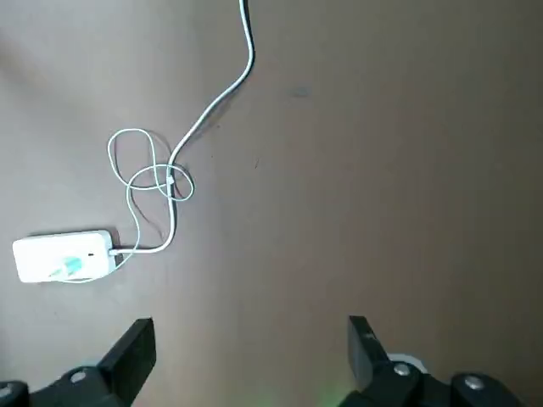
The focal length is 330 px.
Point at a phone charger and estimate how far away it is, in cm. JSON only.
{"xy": [63, 256], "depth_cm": 63.0}
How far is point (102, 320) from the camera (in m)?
0.679
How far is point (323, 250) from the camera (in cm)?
64.5
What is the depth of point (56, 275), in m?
0.637
